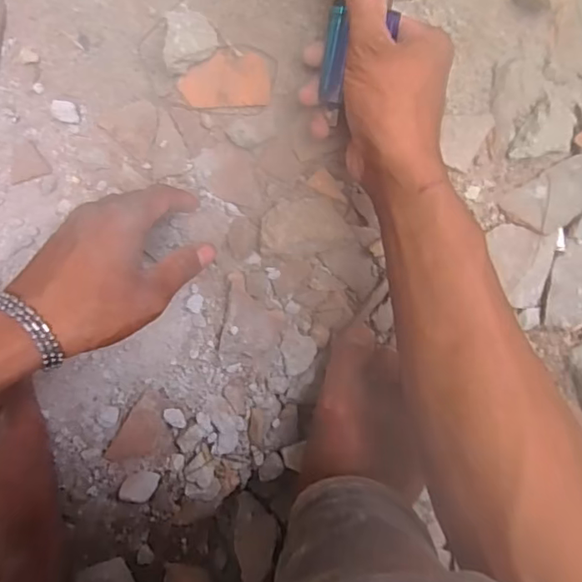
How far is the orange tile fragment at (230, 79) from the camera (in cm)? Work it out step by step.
Endpoints: (178, 79), (272, 79)
Actual size ≈ 7.6 cm
Size in pixels = 272 - 178 = 94 px
Focal length ≈ 520 px
Depth = focal length * actual size / size in pixels = 520 * 7.6 / 94 = 42.0 cm
